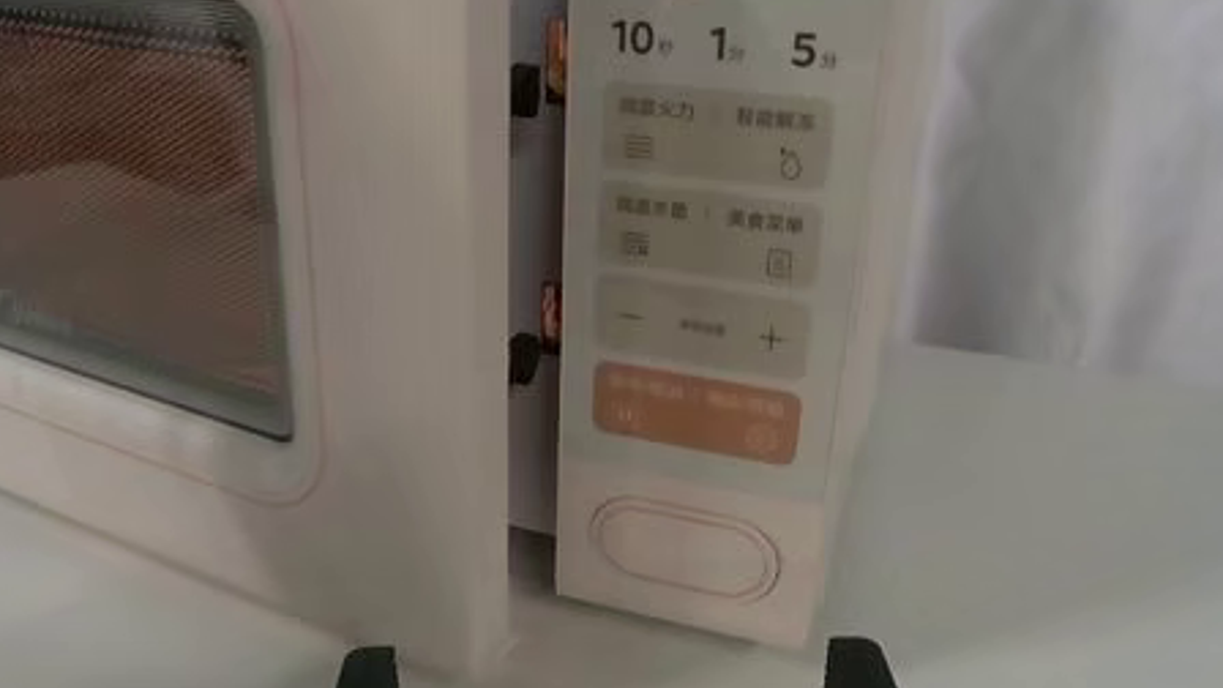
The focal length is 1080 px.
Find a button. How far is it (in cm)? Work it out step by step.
Location: (686, 544)
Endpoints: (590, 529), (780, 567)
Size in the image = √((780 - 590)² + (567 - 529)²) = 194 px
Real size ≈ 5.8 cm
Distance from the camera = focal length × real size / size in the image = 1080 × 5.8 / 194 = 32.3 cm
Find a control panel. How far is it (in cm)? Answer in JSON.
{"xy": [713, 247], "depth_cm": 28.5}
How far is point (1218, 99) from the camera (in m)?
0.55
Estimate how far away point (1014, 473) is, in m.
0.45
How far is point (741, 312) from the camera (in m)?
0.29
